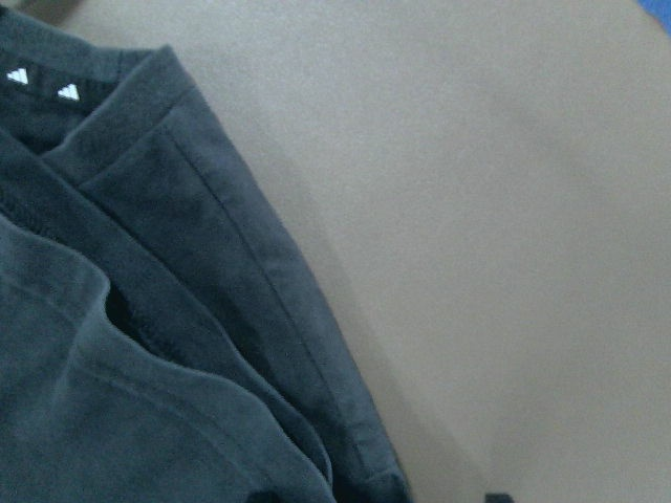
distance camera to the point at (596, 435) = 15cm
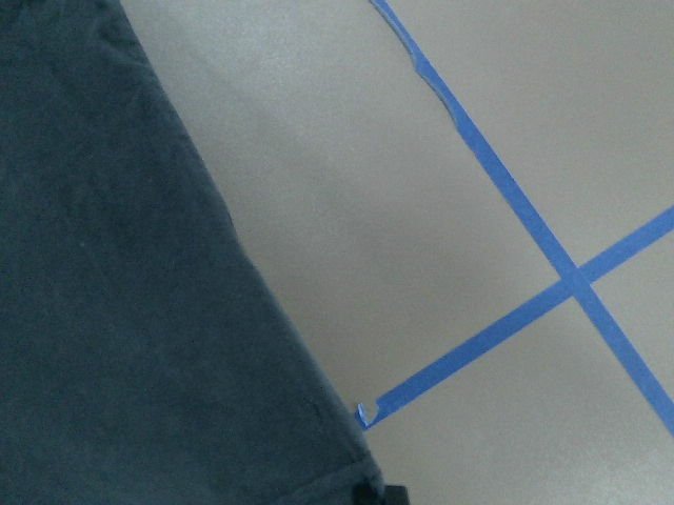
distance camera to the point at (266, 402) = 20cm
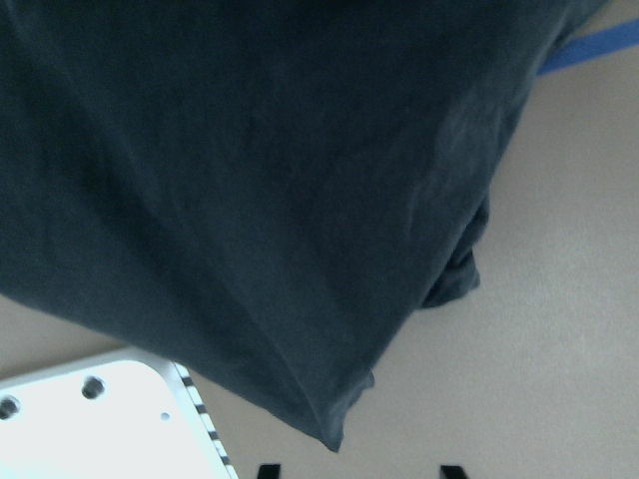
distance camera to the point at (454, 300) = 24cm
